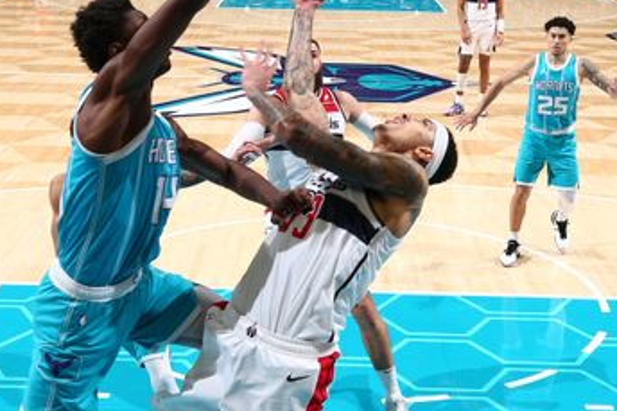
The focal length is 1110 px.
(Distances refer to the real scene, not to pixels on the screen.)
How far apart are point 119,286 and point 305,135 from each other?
3.02 ft

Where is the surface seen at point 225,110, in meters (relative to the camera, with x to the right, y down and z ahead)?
(-0.95, -1.07, 12.68)

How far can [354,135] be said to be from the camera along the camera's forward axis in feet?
33.8

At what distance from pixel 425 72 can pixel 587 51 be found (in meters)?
3.76

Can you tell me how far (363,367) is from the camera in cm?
630

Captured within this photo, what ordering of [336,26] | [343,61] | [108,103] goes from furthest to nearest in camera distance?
[336,26] → [343,61] → [108,103]

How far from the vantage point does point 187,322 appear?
159 inches

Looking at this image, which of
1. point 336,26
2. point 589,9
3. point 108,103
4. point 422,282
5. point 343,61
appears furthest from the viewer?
point 589,9

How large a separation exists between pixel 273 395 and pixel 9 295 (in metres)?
4.11

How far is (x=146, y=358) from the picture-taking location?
210 inches

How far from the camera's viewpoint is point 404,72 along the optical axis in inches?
609

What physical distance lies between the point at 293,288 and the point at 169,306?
0.64m

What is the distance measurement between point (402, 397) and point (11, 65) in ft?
37.0

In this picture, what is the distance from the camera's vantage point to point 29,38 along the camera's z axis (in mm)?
18078

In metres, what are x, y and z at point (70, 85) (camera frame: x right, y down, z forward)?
(-3.03, -1.52, 14.26)

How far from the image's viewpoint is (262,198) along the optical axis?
384cm

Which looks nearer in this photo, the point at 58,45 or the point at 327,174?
the point at 327,174

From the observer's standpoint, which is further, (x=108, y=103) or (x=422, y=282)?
(x=422, y=282)

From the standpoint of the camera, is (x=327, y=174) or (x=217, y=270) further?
(x=217, y=270)

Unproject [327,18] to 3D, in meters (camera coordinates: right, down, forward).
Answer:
(0.36, -3.49, 21.11)

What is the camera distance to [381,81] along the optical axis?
14658 millimetres

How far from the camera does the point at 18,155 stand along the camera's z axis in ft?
35.1

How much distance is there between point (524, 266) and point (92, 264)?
16.0ft
